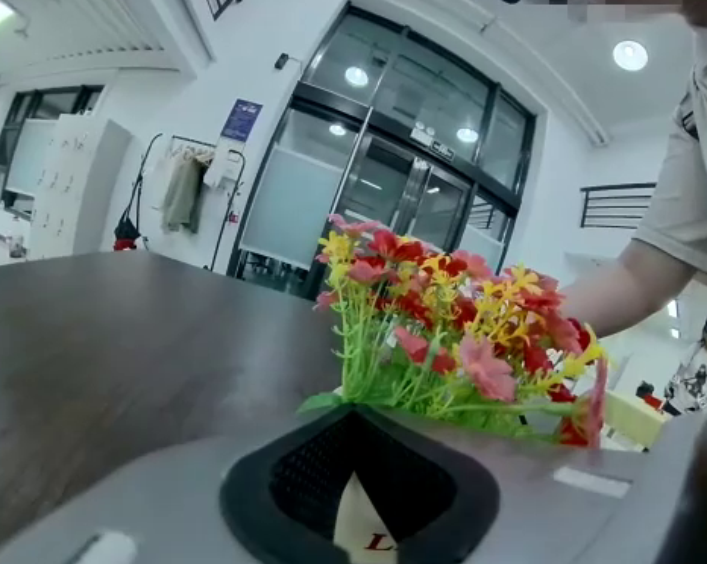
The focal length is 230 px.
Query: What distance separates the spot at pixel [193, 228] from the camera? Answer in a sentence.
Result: By my estimate, the spot at pixel [193, 228] is 1.92 m from the camera.
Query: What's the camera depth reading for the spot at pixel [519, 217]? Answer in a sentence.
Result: Seen from the camera, the spot at pixel [519, 217] lies at a depth of 2.93 m.
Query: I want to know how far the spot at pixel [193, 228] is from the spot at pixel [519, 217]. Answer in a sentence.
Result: A straight line from the spot at pixel [193, 228] to the spot at pixel [519, 217] would be 4.14 m long.
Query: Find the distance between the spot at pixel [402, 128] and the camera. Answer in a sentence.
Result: From the viewpoint of this photo, the spot at pixel [402, 128] is 2.47 m away.
